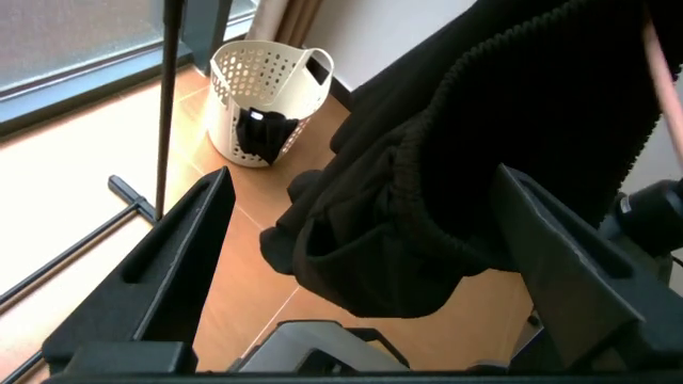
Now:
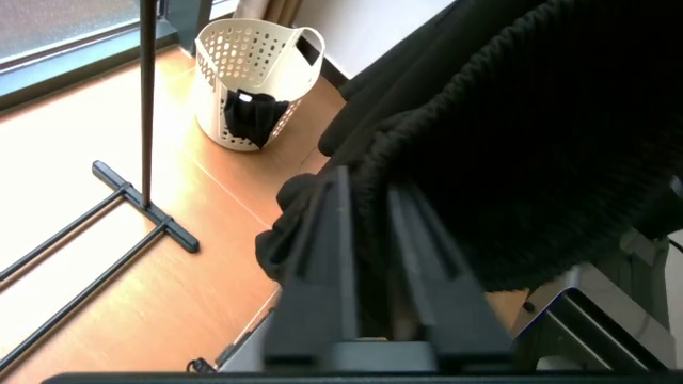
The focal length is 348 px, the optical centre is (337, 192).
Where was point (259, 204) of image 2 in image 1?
[268, 219]
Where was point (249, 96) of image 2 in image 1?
[260, 114]
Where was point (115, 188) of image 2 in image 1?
[130, 202]
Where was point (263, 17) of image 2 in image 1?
[274, 39]
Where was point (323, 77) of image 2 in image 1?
[332, 96]
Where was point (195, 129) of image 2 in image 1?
[207, 146]
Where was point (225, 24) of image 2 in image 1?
[238, 45]
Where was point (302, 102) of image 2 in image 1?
[311, 120]
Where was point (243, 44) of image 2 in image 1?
[255, 64]
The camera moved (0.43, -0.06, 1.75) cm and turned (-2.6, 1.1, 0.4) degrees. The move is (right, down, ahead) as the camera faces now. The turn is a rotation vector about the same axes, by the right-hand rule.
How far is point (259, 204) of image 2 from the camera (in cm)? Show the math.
Match in image 1: (268, 219)
Lens distortion: small
Corrected for the turn = (268, 219) rotated by (2.6, -1.1, -0.4) degrees = (261, 204)
Disparity in x = 261 − 259 = 2 px, too small to triangulate
Estimated depth ≈ 127.5 cm
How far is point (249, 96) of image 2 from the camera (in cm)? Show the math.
Match in image 1: (260, 114)
Lens distortion: small
Corrected for the turn = (260, 114) rotated by (2.6, -1.1, -0.4) degrees = (251, 97)
Disparity in x = 251 − 249 = 2 px, too small to triangulate
Estimated depth ≈ 103.3 cm
